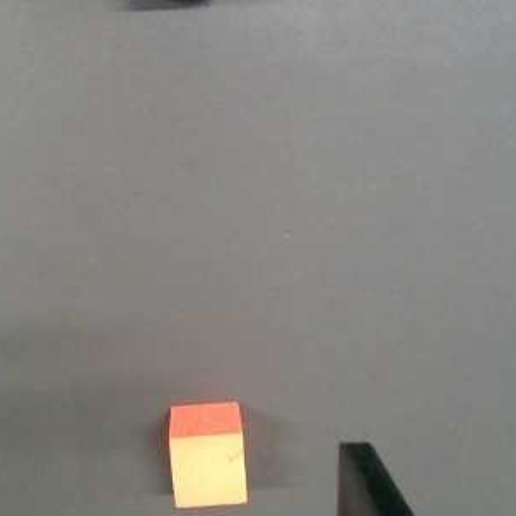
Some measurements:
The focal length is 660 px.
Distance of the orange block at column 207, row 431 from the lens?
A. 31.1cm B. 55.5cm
B. 55.5cm
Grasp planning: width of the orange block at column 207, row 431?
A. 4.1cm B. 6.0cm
B. 6.0cm
